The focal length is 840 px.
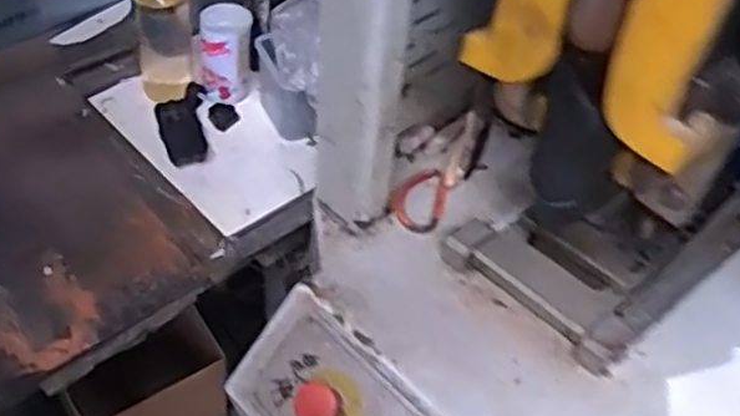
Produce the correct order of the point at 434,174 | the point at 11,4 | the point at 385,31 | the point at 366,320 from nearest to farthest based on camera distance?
1. the point at 385,31
2. the point at 366,320
3. the point at 434,174
4. the point at 11,4

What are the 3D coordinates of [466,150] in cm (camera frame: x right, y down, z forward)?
(9.4, -5.8, 85.1)

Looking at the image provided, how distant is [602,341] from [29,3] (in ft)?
2.724

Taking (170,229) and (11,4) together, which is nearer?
(170,229)

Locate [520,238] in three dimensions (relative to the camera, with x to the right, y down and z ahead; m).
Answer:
(0.130, 0.026, 0.760)

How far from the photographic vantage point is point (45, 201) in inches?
37.64

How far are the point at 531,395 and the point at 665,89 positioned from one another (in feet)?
0.939

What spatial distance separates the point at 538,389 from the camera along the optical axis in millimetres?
689

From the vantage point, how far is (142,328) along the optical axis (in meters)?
0.860

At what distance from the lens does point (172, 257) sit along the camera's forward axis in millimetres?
904

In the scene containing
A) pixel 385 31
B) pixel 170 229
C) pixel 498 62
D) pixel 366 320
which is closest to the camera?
pixel 498 62

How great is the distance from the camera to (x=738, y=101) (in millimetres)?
508

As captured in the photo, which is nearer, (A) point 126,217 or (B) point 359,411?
(B) point 359,411

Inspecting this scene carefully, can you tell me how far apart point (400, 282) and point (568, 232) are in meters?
0.147

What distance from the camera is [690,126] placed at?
511mm

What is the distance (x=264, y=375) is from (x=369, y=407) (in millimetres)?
105

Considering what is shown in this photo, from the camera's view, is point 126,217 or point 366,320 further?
point 126,217

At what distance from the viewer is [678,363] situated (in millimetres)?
716

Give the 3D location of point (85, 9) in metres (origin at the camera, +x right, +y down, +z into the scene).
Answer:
(-0.406, -0.284, 1.147)

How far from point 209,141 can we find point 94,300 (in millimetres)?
249

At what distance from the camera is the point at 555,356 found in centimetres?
70.4

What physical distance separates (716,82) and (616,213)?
0.229 m

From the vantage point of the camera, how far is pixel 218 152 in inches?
39.07
